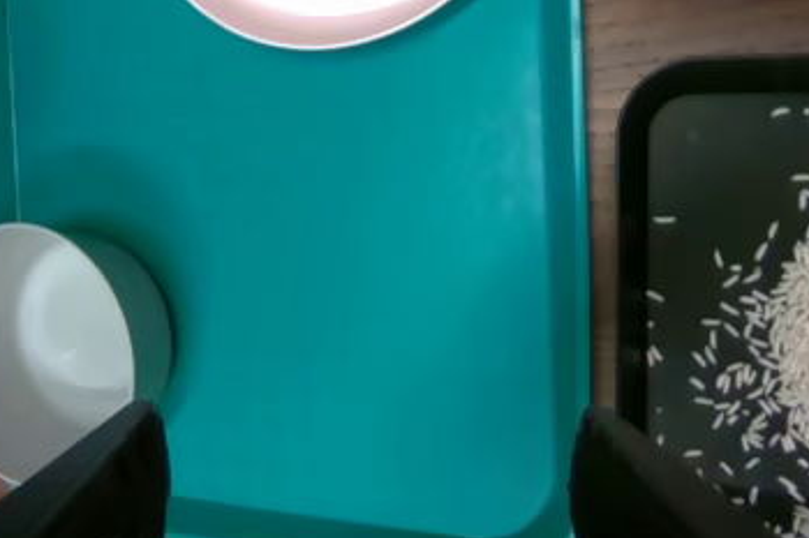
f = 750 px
<question>Is the tool tip closer to the teal tray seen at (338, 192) or the white cup seen at (52, 331)?</question>
<answer>the teal tray</answer>
